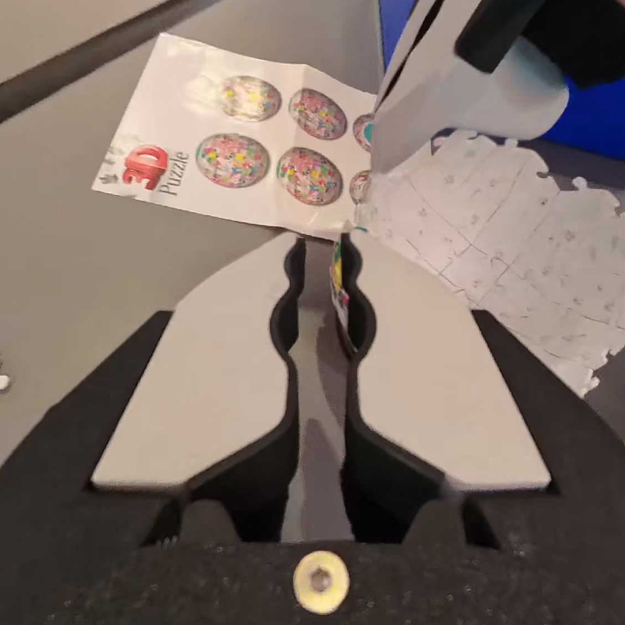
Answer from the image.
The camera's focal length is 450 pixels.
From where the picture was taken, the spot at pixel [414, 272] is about 4.2 in away.
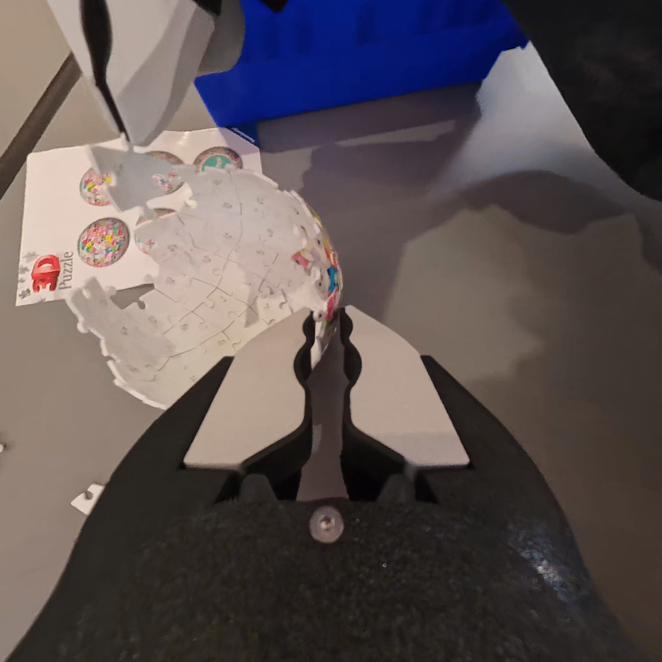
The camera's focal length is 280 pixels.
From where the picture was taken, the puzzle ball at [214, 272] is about 7.3 in away.
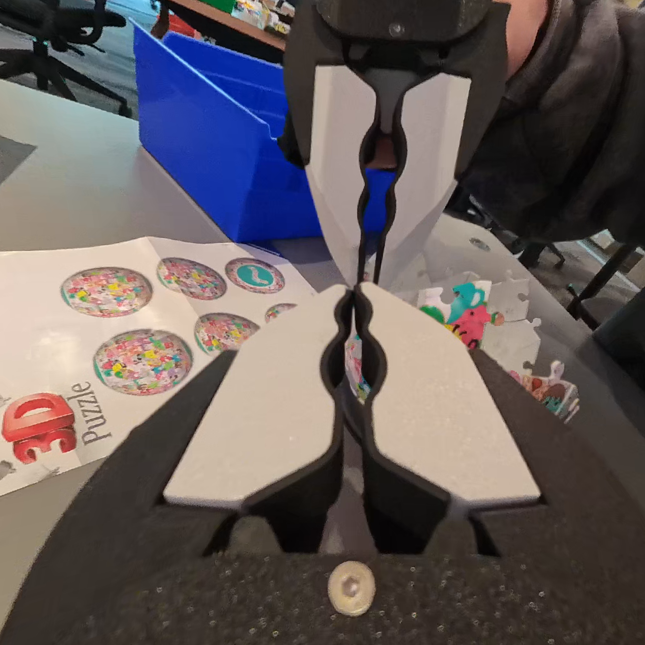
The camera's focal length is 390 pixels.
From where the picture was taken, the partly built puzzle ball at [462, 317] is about 5.7 in away.
